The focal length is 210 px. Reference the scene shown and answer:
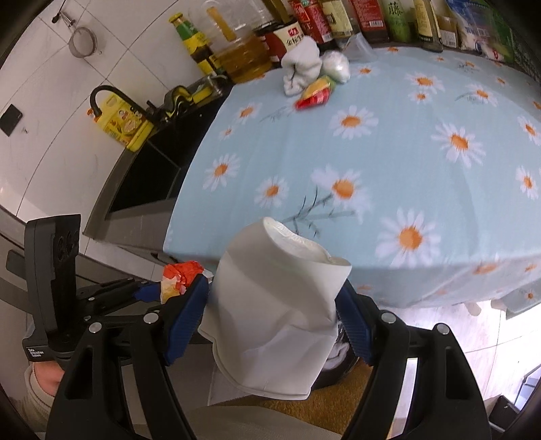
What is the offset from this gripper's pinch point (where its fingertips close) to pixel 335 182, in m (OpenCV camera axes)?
(0.063, -0.077, 0.059)

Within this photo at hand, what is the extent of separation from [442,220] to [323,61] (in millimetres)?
270

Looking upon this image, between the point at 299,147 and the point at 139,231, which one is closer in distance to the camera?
the point at 299,147

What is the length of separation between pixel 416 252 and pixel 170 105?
2.277 feet

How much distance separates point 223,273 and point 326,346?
0.06 m

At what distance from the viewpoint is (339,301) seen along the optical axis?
0.09m

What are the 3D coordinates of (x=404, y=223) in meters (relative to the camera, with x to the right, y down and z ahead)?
(0.110, -0.001, 0.142)

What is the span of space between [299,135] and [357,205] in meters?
0.12

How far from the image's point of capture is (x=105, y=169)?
21.71 inches

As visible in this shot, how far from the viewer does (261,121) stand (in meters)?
0.29

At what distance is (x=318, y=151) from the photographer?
0.21 metres

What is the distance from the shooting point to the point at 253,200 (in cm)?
22.6

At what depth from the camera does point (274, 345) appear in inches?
3.25

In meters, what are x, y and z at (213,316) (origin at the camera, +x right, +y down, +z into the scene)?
(-0.029, 0.049, 0.100)

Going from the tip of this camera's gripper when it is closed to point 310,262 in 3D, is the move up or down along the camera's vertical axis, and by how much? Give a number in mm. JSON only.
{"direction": "up", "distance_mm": 21}

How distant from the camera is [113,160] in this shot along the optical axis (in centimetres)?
57.3

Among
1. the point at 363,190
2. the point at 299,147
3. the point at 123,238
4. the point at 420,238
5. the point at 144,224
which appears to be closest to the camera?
the point at 420,238

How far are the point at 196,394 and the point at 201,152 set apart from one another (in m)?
1.28

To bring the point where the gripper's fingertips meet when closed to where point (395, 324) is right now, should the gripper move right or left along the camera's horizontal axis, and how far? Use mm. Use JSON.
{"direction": "right", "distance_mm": 49}

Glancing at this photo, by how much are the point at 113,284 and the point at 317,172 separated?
9.85 inches

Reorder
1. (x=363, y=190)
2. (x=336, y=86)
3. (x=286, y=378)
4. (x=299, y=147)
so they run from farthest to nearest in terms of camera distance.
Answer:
(x=336, y=86), (x=299, y=147), (x=363, y=190), (x=286, y=378)

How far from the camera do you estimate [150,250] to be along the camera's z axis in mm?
301

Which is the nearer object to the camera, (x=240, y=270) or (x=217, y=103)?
(x=240, y=270)

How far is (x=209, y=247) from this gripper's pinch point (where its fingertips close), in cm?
12.1

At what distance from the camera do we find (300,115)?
25.8 centimetres

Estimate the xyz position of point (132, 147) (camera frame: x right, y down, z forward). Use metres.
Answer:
(-0.488, -0.276, 0.591)

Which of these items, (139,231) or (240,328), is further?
(139,231)
